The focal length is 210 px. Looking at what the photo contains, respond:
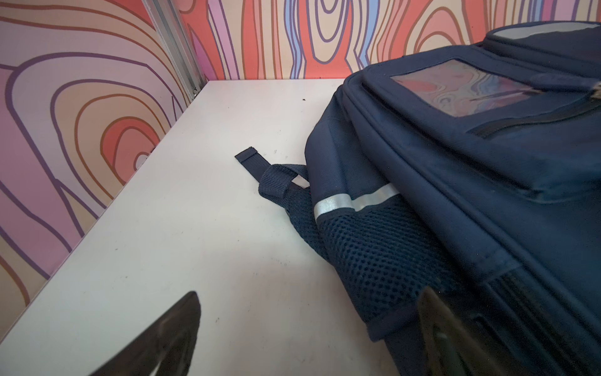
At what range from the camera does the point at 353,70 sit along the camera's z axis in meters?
0.395

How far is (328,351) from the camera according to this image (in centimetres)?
13.9

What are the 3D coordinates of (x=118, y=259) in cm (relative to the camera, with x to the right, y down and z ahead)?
(-16.7, 6.4, 19.1)

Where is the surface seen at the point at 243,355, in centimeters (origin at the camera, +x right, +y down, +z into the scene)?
(-3.9, 10.7, 14.1)

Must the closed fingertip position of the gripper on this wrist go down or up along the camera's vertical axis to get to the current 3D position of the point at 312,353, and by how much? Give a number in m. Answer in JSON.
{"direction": "down", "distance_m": 0.054}

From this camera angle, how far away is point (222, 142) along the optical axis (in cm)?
28.7

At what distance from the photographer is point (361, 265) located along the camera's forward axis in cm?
12.3

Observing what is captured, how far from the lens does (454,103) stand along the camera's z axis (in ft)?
0.485

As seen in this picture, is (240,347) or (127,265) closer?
(240,347)

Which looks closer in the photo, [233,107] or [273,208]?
[273,208]

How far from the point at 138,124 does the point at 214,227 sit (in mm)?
239

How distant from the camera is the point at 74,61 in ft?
0.805

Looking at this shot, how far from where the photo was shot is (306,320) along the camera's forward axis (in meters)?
0.151

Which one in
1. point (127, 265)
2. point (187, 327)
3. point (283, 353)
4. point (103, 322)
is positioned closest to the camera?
point (187, 327)

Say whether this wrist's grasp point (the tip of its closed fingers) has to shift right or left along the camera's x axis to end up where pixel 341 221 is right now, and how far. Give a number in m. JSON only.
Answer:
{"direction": "right", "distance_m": 0.027}

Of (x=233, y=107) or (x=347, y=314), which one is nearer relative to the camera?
(x=347, y=314)

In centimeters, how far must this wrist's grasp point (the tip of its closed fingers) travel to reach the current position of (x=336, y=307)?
7.2

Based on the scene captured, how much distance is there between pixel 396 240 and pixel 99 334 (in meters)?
0.221

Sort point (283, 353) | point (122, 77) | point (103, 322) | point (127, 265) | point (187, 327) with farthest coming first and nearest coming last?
1. point (122, 77)
2. point (127, 265)
3. point (103, 322)
4. point (283, 353)
5. point (187, 327)

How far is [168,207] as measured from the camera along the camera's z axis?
22.4cm

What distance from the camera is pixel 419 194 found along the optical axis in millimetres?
121

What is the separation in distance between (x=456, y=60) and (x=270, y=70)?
31.6 cm

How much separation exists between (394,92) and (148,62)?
1.268 ft

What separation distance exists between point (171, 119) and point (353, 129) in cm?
35.1

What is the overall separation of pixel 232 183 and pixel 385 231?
17.3cm

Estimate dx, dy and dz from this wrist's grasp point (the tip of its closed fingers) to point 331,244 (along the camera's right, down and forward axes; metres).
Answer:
(0.020, -0.013, 0.045)

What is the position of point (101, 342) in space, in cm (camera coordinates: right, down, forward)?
(-14.4, 10.7, 15.1)
